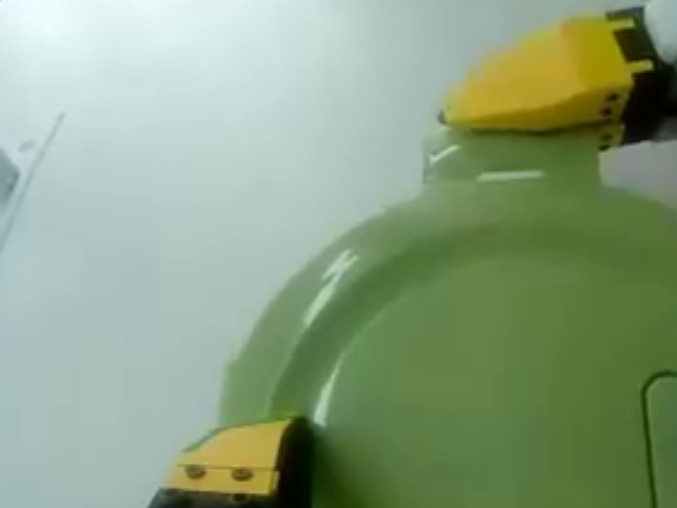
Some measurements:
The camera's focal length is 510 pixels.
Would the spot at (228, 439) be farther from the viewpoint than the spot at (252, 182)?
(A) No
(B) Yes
A
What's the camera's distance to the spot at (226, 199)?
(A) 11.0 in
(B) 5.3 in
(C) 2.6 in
A
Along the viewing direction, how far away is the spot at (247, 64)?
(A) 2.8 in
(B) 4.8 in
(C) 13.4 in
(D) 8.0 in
C
